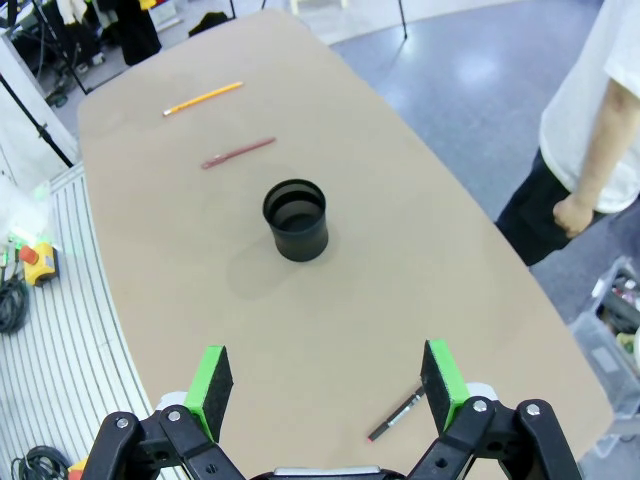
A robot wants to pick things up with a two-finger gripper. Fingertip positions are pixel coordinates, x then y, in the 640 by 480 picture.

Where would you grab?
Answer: [[269, 242], [331, 227]]

